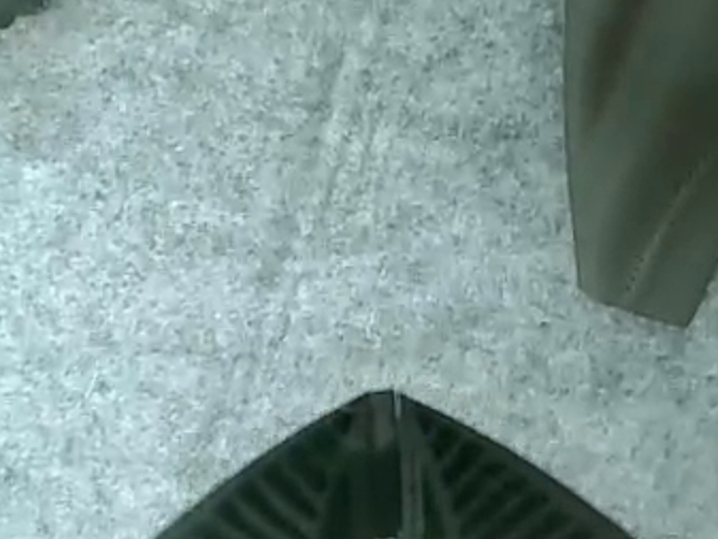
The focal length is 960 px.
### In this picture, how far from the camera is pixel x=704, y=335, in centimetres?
About 22.8 centimetres.

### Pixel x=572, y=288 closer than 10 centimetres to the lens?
no

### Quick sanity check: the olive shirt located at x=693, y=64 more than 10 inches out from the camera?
no

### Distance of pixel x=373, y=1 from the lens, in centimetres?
It's roughly 21.9 centimetres from the lens.

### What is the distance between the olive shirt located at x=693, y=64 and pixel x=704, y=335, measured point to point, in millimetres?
It comes to 69 millimetres.

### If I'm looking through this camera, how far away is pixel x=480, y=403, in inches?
Looks like 9.3 inches.

